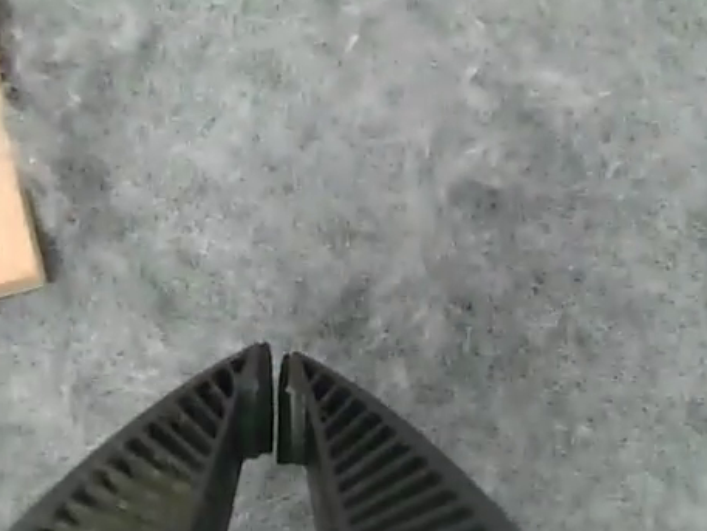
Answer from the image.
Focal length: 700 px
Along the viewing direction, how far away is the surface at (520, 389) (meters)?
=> The surface at (520, 389) sits about 0.166 meters away.
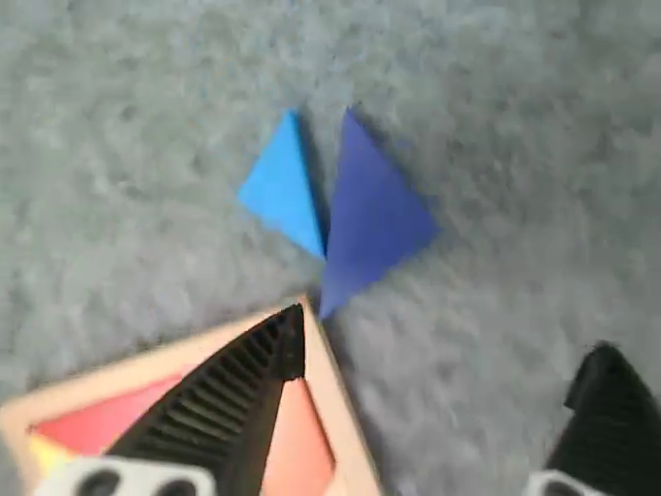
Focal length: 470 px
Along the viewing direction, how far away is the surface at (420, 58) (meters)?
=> The surface at (420, 58) sits about 0.149 meters away.
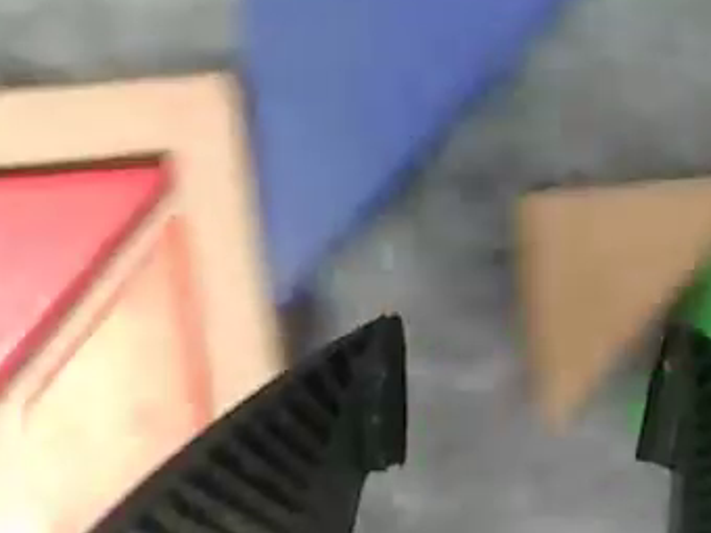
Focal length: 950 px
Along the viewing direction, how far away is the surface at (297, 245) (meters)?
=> The surface at (297, 245) sits about 0.130 meters away.
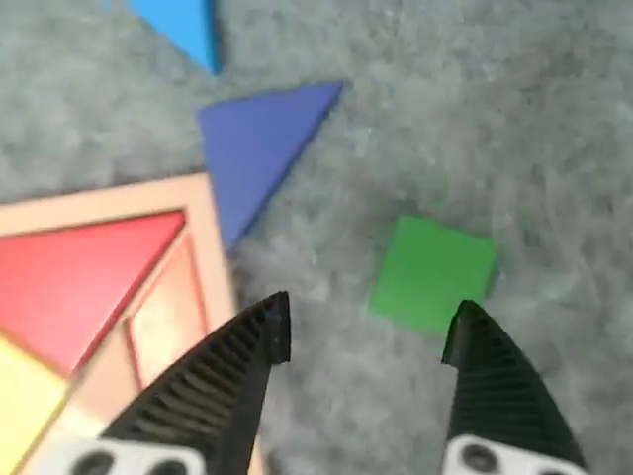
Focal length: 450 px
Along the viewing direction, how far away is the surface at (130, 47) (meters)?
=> The surface at (130, 47) sits about 0.151 meters away.
